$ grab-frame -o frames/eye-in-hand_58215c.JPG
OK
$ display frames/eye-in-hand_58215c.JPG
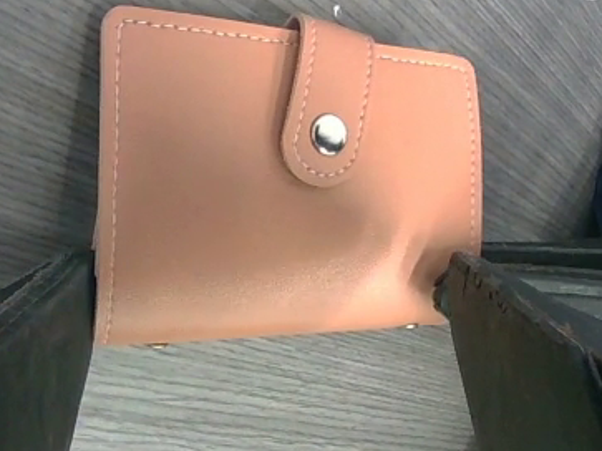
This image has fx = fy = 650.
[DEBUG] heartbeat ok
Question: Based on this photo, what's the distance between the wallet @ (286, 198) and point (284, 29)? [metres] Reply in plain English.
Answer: It's about 0.042 m.

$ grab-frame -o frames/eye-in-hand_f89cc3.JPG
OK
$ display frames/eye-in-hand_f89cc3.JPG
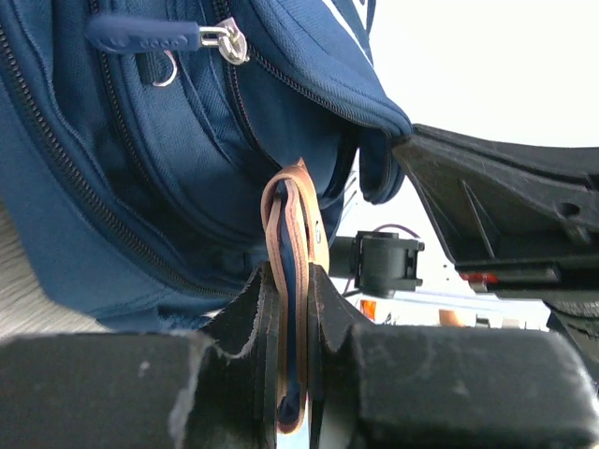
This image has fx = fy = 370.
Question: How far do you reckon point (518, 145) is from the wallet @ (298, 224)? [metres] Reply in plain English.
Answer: Somewhere around 0.137 m.

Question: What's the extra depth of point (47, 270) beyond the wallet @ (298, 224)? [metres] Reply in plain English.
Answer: by 0.031 m

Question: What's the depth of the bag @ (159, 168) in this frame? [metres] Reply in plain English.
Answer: I'd estimate 0.131 m.

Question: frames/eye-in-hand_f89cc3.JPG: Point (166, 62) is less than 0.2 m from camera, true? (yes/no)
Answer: Yes

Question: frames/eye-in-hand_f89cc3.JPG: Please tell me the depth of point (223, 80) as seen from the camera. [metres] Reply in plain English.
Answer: About 0.140 m.

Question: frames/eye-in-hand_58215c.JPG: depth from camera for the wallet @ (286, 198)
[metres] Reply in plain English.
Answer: It's roughly 0.153 m from the lens.

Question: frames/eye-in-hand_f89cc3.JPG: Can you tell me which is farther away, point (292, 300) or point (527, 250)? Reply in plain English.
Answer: Probably point (527, 250).

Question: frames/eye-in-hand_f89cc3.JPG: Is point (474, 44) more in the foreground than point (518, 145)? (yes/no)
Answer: No

